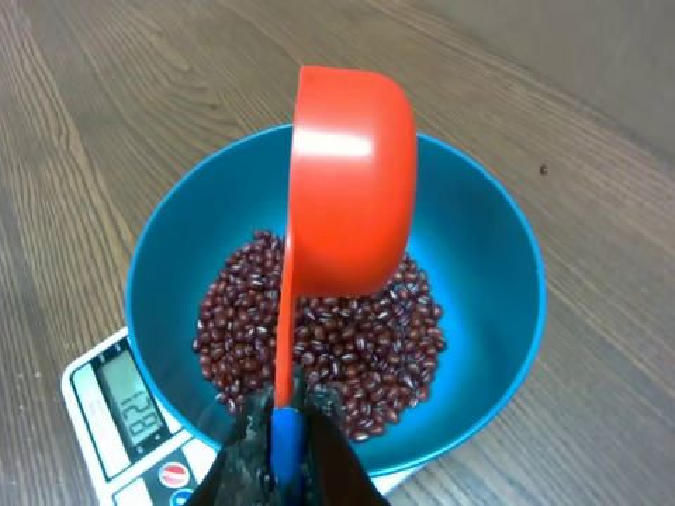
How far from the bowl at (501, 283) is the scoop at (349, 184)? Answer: 127 millimeters
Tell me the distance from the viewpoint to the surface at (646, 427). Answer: I'd estimate 248 millimeters.
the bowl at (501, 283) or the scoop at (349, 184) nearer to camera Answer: I'd say the scoop.
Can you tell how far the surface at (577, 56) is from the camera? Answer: Looks like 383 millimeters.
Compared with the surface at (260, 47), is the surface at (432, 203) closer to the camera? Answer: Yes.
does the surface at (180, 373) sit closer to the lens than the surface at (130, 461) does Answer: Yes.
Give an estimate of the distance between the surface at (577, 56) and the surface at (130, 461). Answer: Just about 429 millimeters.
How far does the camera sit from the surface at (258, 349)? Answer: Roughly 215 millimeters from the viewpoint.
